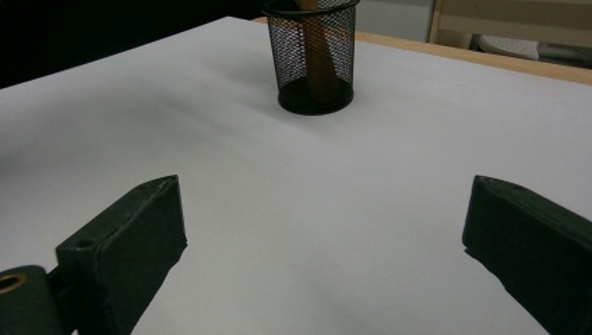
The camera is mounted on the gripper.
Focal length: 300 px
How far is it from pixel (356, 97) over to pixel (242, 217)? In millimeters, please.
It comes to 193 mm.

Is distance camera to pixel (242, 217) smaller than 90 mm?
no

Find the depth of pixel (356, 97). In millimeters, please.
Looks like 332 mm.

